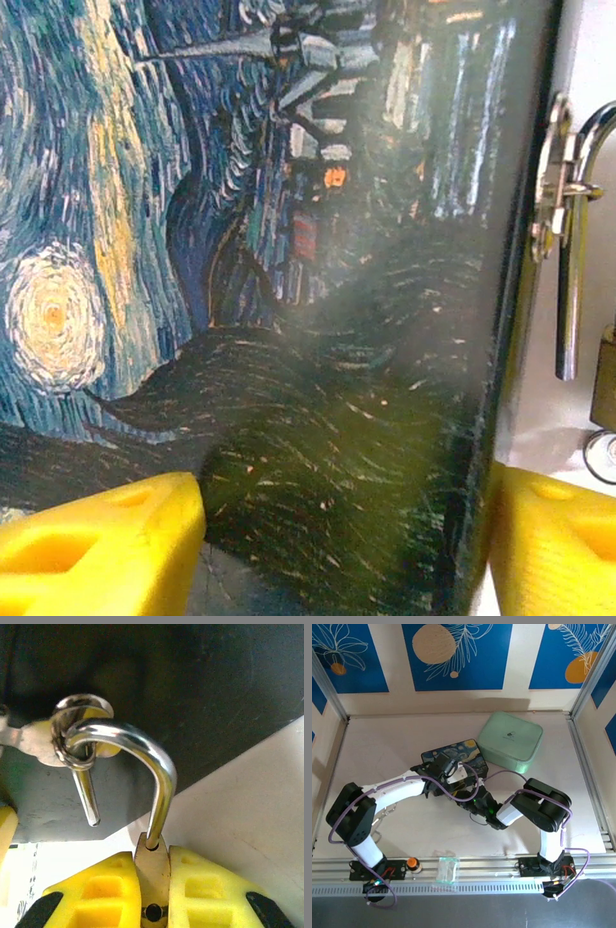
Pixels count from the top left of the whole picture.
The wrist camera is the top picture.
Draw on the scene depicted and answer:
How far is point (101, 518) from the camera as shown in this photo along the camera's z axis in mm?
74

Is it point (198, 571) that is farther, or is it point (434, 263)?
point (198, 571)

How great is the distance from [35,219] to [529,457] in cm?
14.1

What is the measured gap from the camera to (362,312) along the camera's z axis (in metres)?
0.072

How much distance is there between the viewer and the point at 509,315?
64 millimetres

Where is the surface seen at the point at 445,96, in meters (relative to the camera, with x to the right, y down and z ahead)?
(0.018, -0.027, 0.064)

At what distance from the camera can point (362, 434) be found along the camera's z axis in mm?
75

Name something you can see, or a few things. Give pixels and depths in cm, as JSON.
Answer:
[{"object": "clasp", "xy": [552, 192], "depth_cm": 6.2}, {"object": "painted box", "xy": [242, 257], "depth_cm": 8.1}]

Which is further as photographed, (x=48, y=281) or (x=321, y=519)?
(x=48, y=281)

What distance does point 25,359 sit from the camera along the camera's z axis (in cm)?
11.3

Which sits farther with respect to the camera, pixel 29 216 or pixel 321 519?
pixel 29 216

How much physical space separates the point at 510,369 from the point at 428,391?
0.038ft

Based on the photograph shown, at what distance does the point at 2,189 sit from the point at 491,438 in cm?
10.9

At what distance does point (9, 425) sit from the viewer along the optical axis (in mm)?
119

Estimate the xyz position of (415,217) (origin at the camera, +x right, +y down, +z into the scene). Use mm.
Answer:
(14, -12, 67)

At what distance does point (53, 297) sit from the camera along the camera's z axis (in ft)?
0.349

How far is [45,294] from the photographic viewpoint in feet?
0.352

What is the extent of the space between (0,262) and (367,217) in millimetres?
88
